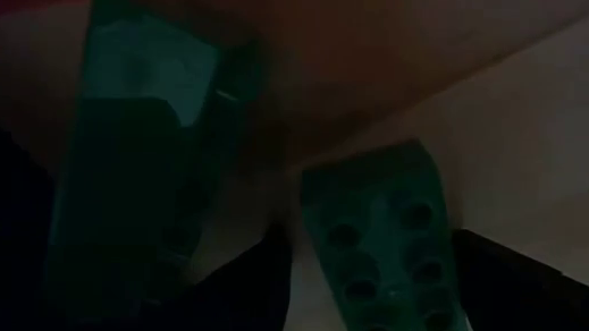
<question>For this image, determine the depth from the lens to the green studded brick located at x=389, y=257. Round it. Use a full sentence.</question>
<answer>The z-distance from the camera to the green studded brick located at x=389, y=257 is 9 cm.</answer>
